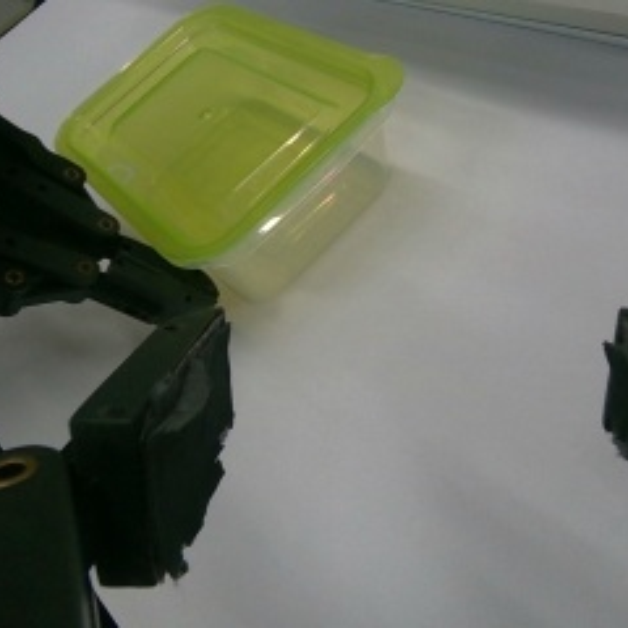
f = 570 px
A gripper closing on the container at x=223, y=139 needs an opening of about 11 centimetres.
